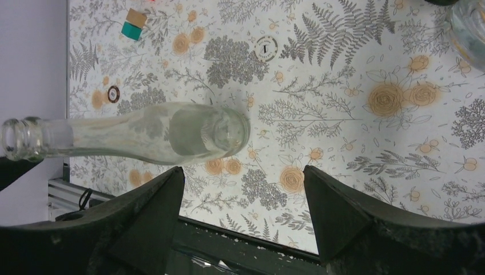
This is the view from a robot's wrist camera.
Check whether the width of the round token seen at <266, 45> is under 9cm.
yes
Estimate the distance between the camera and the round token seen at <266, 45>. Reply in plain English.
39.2cm, roughly.
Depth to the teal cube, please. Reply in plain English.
That's 50.3cm.
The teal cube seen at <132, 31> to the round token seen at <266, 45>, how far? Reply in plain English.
approx 29.7cm
